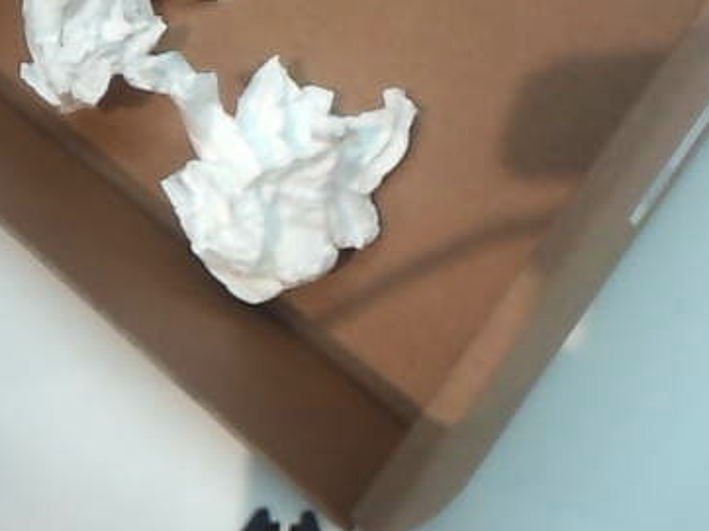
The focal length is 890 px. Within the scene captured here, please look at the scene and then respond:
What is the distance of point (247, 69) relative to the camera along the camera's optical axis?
22.7 centimetres

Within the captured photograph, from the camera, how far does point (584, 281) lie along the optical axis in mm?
163

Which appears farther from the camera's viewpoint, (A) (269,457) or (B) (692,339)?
(B) (692,339)

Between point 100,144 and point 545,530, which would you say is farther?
point 100,144

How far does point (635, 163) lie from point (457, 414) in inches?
1.88

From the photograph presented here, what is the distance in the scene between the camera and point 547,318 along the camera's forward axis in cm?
15.3

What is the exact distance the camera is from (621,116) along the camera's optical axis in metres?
0.19

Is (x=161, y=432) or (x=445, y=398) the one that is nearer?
(x=445, y=398)

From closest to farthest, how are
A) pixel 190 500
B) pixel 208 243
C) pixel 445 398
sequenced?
pixel 445 398, pixel 208 243, pixel 190 500

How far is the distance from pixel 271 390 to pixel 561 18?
103 millimetres

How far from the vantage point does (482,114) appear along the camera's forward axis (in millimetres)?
202

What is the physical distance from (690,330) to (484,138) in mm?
60

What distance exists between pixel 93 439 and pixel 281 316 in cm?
6.7

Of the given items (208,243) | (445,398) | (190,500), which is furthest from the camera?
(190,500)

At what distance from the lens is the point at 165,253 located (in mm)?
216

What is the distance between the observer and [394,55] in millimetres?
211

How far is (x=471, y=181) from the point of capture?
0.664 feet

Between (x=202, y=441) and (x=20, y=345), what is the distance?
6.4 cm

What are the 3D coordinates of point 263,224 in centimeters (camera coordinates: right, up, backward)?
(-1.9, 0.9, -18.3)

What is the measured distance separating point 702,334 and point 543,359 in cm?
3.5

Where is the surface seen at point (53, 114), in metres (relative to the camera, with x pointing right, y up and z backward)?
(-0.084, 0.042, -0.250)

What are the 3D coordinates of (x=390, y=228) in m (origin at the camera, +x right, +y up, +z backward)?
(0.009, 0.009, -0.209)

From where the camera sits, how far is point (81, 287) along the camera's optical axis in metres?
0.18
